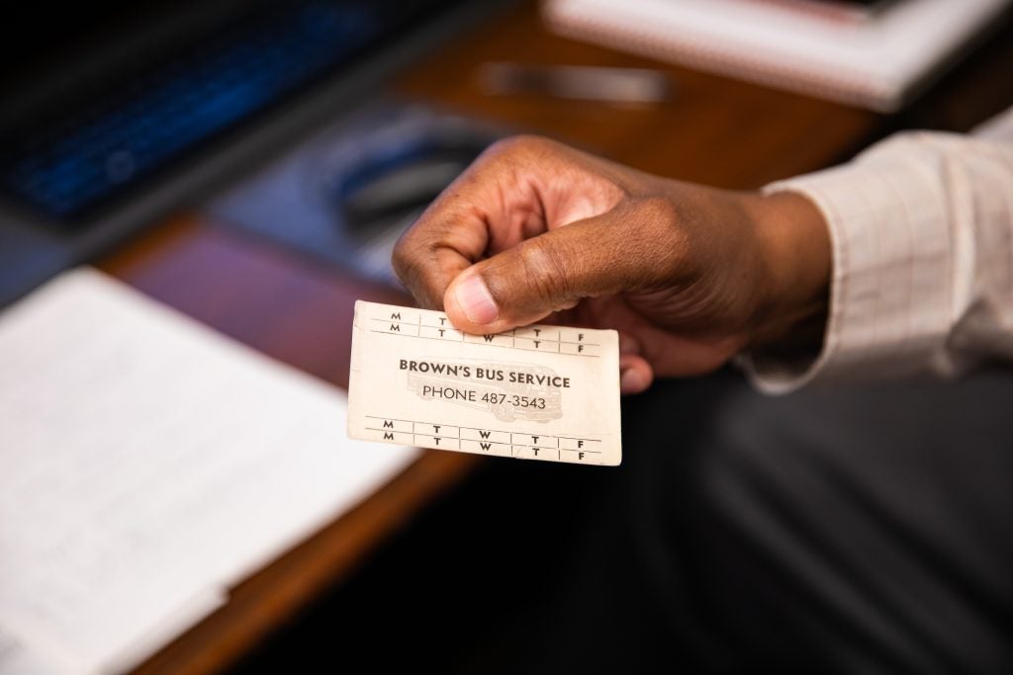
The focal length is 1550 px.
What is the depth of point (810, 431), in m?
0.656
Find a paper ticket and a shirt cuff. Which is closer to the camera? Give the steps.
Paper ticket: pixel (484, 387), depth ≈ 44.5 cm
Shirt cuff: pixel (874, 272), depth ≈ 54.5 cm
Depths: 44.5 < 54.5
Closer to the camera: paper ticket
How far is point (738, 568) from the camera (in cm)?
65.0
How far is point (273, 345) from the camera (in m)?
0.595
